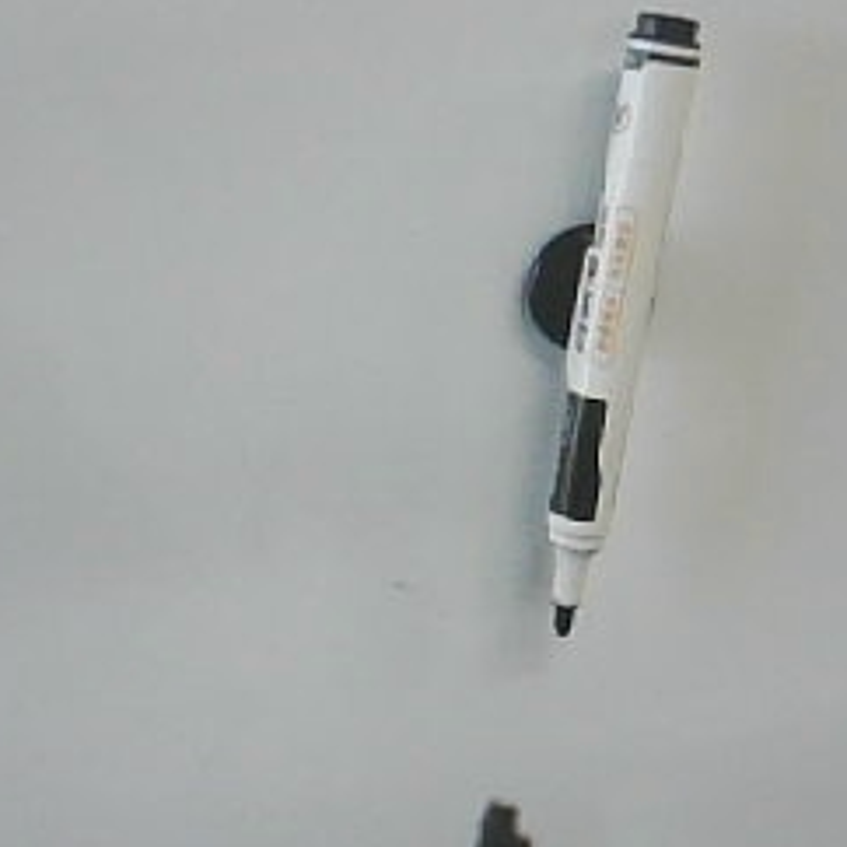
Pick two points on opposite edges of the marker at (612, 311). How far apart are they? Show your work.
Physical size ≈ 13.5 cm
Opposite edges: (553, 619), (670, 14)
Size in the image = sqrt((670 - 553)^2 + (619 - 14)^2) = 616 px
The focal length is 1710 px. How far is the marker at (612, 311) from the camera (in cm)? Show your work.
Depth = focal length * physical size / size in the image = 1710 * 13.5 / 616 = 37.5 cm
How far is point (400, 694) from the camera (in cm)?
42.6
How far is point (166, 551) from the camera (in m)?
0.409
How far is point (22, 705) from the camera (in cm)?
42.2
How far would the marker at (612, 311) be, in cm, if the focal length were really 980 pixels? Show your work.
Depth = focal length * physical size / size in the image = 980 * 13.5 / 616 = 21.5 cm
